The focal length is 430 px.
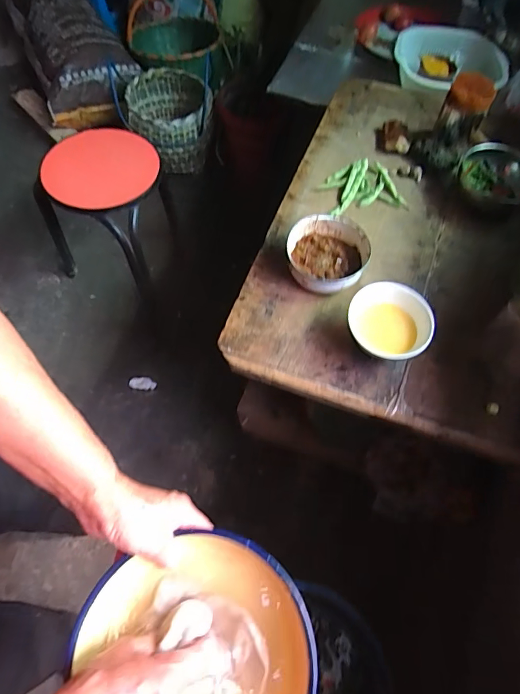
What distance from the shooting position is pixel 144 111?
1.68 m

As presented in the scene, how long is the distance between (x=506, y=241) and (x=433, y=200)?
163mm

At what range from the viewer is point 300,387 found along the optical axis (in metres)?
0.67

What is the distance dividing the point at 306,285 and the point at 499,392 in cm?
34.5

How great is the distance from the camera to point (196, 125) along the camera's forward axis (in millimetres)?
1486

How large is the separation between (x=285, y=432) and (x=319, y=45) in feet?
3.63

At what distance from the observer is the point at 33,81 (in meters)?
1.86

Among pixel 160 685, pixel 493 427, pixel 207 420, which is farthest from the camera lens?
pixel 207 420

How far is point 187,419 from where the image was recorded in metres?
1.21

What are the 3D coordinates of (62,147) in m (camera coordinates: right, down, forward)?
(-0.482, -0.486, 1.042)

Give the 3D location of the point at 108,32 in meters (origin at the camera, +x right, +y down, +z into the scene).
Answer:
(-0.588, -1.217, 1.651)

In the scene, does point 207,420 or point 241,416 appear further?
point 207,420

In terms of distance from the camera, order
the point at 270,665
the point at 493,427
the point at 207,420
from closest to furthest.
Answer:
the point at 270,665 → the point at 493,427 → the point at 207,420

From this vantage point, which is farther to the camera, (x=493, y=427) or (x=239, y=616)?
(x=493, y=427)

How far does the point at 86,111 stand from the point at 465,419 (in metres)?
1.69

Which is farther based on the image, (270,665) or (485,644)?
(485,644)

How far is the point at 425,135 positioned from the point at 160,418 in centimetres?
95.6

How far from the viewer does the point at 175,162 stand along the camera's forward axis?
1568 millimetres

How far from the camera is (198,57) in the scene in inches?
62.44

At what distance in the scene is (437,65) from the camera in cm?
105.7

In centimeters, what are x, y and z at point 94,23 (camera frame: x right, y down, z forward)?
(-62.9, -123.3, 162.5)

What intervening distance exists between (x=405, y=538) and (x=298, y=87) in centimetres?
116.0

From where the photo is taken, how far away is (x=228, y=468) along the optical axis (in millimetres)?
1117
